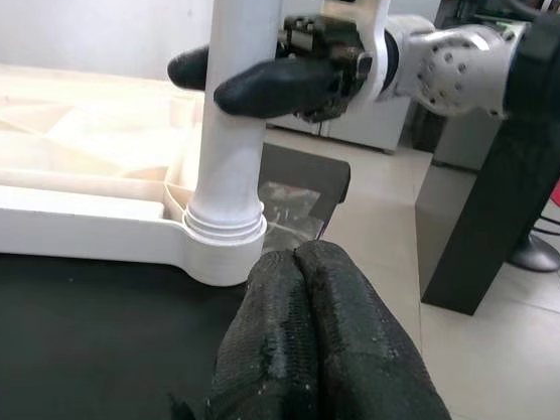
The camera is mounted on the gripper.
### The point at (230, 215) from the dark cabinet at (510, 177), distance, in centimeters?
Somewhere around 90.4 centimeters.

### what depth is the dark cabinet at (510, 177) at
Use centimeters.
Roughly 96.2 centimeters.

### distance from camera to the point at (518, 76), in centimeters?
The depth is 24.5 centimeters.

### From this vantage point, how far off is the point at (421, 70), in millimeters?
Depth: 275 millimeters.

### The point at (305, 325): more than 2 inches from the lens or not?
Yes

